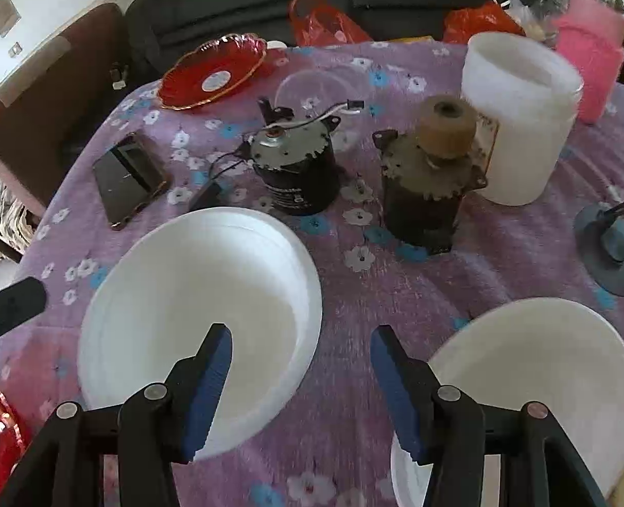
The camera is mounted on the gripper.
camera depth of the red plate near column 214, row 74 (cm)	38.8
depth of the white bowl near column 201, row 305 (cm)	21.0
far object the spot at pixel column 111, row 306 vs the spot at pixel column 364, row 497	spot at pixel column 111, row 306
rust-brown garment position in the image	not in the image
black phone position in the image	column 128, row 181
